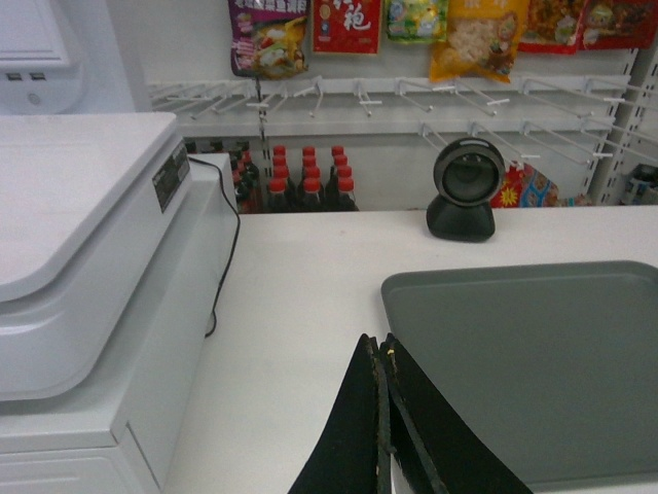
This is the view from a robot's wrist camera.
I need to know which of the spot at (146, 154) and the white cash register at (83, 248) is farther from the camera. Tell me briefly. -> The spot at (146, 154) is the more distant one.
Looking at this photo, what's the depth of the spot at (10, 325)? Tell me briefly. -> It's 19.2 cm away.
Would you say the spot at (419, 129) or the spot at (270, 208) is farther from the camera? Tell me briefly. -> Probably the spot at (419, 129).
Depth estimate for the spot at (148, 99), please. Tell me briefly. -> 52.4 cm or so.
What distance separates the spot at (436, 478) from the camera? Tell me briefly. -> 6.3 cm or so.
If I'm looking through this camera, how far away is the spot at (64, 257)? Tell me briefly. -> 20.6 cm from the camera.
